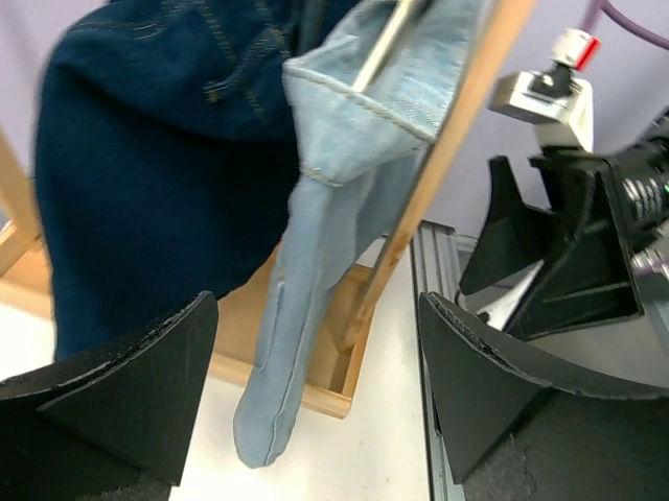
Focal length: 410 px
* **the point at column 255, row 56 distance from lens:** 0.253 meters
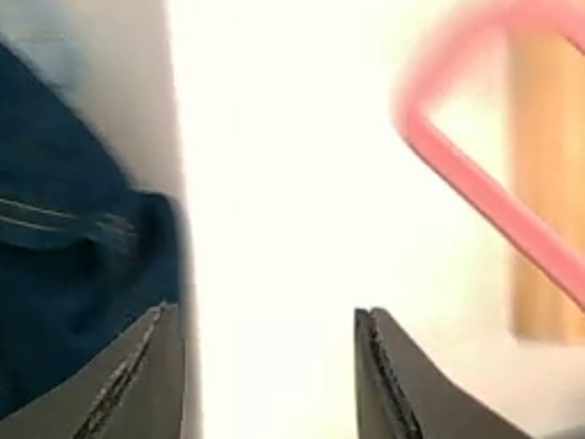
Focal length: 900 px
* **the point at column 17, row 62 distance from lens:** 0.322 meters
